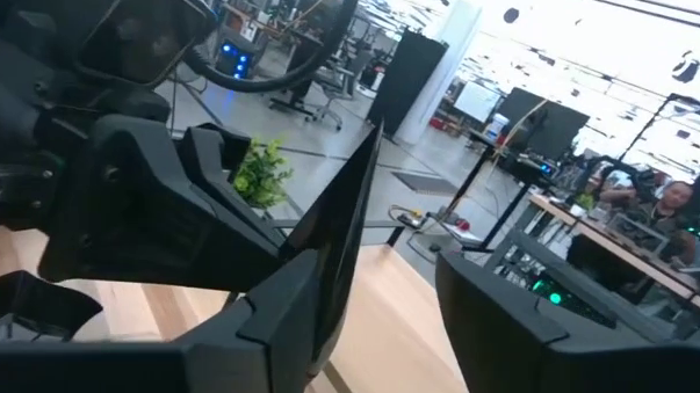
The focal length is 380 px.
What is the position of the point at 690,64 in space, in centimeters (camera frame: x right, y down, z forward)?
(327.3, -127.4, 368.4)

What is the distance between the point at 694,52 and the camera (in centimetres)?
365.6

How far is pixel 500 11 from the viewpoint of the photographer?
179.03 inches

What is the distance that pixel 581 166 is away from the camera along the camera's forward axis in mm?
2753

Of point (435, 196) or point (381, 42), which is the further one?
point (381, 42)

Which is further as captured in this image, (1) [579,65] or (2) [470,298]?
(1) [579,65]

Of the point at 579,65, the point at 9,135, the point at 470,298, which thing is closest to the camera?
the point at 470,298

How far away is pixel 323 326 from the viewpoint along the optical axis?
11.1 cm

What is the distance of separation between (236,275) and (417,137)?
196.06 inches

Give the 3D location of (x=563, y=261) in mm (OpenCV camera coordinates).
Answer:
(1489, 453, 2645)

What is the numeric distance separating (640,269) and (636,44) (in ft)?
9.055

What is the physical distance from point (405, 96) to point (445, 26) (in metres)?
1.021

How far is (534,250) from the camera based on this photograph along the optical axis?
2.737 metres

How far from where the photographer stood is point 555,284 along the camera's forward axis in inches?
98.96

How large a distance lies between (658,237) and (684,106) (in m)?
1.430

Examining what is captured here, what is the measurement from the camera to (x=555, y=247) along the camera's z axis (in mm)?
2854

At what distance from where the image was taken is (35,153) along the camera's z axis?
0.398 ft

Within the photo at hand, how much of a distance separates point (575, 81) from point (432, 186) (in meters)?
1.919

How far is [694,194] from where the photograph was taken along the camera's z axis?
246.2cm

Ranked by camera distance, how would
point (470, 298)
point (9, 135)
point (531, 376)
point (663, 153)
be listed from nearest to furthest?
point (531, 376) < point (470, 298) < point (9, 135) < point (663, 153)

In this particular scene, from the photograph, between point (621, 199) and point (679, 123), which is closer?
point (621, 199)

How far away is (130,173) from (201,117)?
132.26 inches

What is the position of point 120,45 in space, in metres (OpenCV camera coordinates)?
(-0.093, -0.061, 0.150)
